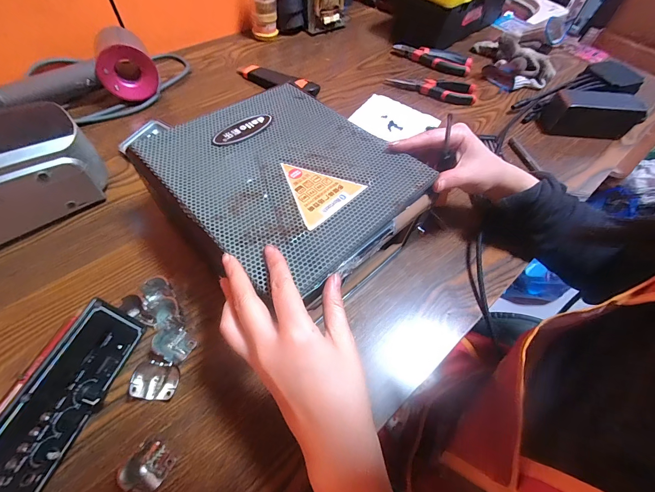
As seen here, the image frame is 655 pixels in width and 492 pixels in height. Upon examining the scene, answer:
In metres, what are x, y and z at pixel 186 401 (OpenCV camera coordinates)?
(-0.124, 0.137, 0.268)

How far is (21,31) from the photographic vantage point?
1.501 ft

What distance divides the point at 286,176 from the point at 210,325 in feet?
0.549

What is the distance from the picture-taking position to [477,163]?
1.011 ft

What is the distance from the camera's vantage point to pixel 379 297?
0.338 meters

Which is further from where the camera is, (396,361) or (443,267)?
(443,267)

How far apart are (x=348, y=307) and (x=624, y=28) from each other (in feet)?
3.871

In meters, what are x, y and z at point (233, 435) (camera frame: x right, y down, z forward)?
(-0.080, 0.160, 0.256)

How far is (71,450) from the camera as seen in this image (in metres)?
0.244

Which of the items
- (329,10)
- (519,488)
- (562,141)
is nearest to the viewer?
(519,488)

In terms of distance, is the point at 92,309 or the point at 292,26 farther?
the point at 292,26

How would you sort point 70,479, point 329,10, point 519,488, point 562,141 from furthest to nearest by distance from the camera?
1. point 329,10
2. point 562,141
3. point 70,479
4. point 519,488

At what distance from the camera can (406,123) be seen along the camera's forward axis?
498mm

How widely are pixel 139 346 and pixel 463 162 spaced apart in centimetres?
36.9

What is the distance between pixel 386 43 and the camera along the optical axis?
646 millimetres

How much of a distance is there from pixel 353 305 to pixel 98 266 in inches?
11.20

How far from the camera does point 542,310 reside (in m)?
0.535

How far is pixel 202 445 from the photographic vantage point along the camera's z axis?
25.1cm

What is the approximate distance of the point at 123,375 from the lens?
0.276 meters

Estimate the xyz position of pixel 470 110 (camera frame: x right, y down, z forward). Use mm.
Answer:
(249, -237, 529)

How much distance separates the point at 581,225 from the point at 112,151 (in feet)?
1.964

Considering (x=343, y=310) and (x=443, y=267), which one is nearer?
(x=343, y=310)
